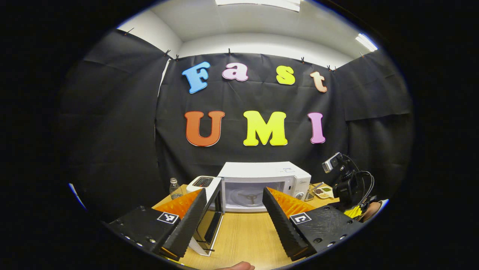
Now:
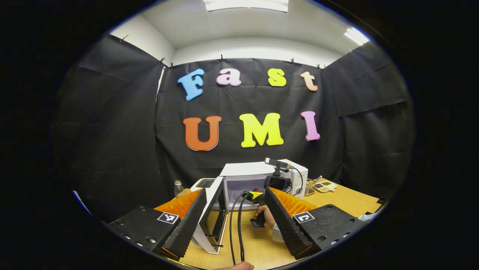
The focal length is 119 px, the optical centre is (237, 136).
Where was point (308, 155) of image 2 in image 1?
[311, 158]
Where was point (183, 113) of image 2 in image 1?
[185, 106]
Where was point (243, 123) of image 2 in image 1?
[246, 121]
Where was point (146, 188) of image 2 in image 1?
[142, 182]
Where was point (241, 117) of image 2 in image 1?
[245, 114]
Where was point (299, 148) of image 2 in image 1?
[303, 151]
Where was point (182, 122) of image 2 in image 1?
[184, 115]
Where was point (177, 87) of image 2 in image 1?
[181, 79]
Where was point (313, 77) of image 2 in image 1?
[322, 78]
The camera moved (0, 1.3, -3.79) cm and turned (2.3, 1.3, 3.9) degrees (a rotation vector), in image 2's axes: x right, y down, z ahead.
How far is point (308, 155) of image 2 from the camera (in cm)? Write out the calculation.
Same point in image 1: (311, 158)
Lens distortion: too large to triangulate
Depth by eye: about 85.2 cm
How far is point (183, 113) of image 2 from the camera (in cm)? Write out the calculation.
Same point in image 1: (185, 106)
Lens distortion: too large to triangulate
Depth by eye: about 87.7 cm
